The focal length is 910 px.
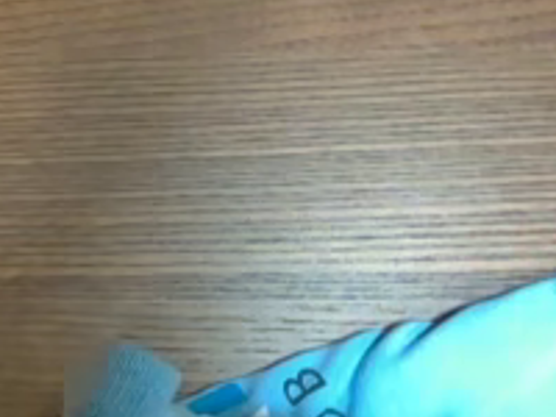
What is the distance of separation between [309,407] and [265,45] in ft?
0.427

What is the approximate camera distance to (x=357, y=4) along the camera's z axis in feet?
1.134

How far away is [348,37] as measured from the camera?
34.4 cm

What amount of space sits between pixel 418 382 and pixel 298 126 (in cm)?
9.8

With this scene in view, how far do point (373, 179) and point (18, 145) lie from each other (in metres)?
0.129

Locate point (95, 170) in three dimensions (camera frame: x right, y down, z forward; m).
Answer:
(-0.067, -0.014, 0.327)

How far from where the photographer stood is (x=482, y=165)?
343 mm

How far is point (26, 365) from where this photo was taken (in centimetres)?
31.5

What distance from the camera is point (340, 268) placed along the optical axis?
13.09 inches

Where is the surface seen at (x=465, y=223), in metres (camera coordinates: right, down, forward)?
(0.063, 0.005, 0.340)

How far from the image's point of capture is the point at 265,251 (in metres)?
0.330

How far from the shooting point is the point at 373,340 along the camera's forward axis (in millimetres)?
330

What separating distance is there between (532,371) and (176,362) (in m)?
0.119

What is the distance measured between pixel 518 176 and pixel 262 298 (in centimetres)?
9.9

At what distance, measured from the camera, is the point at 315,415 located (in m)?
0.321

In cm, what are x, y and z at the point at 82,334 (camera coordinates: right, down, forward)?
(-7.0, 4.6, 31.9)

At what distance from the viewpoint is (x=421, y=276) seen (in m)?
0.335

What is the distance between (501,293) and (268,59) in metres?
0.115
